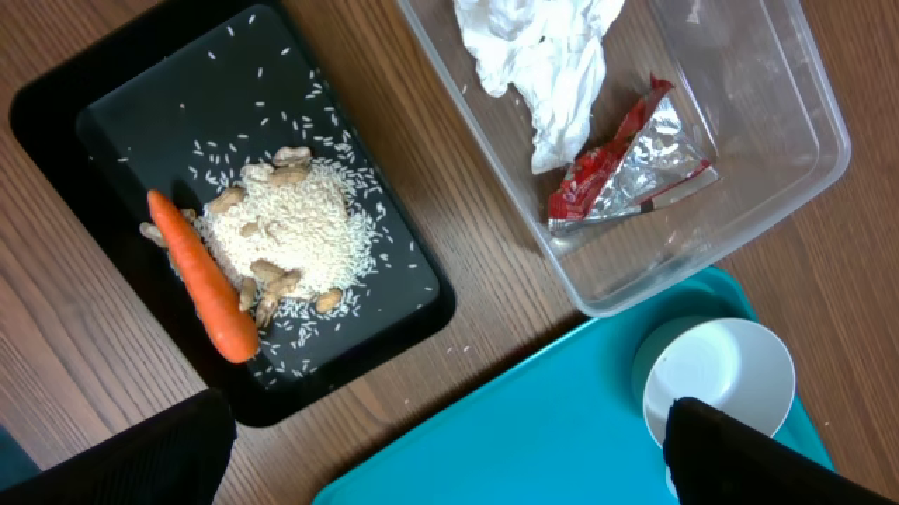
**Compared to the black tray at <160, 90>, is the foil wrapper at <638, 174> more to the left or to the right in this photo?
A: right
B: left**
A: right

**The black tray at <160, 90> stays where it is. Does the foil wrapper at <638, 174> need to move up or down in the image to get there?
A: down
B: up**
B: up

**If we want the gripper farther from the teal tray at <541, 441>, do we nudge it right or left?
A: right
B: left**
B: left

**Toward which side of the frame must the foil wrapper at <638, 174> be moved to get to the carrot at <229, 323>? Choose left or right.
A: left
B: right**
A: left

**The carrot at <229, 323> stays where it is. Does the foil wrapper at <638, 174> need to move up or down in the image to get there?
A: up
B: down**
B: down

